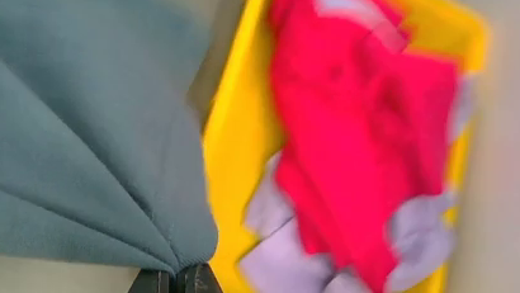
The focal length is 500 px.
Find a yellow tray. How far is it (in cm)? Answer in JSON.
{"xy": [244, 135], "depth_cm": 46.6}
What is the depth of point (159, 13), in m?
0.44
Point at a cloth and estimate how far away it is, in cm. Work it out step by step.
Pixel: (362, 104)
Endpoints: (280, 117), (448, 117)
Size in pixels = 448 - 280 = 168 px
Real size: about 14.0 cm
Distance = focal length * real size / size in pixels = 500 * 14.0 / 168 = 41.7 cm
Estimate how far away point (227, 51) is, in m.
0.48
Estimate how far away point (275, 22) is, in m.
0.45
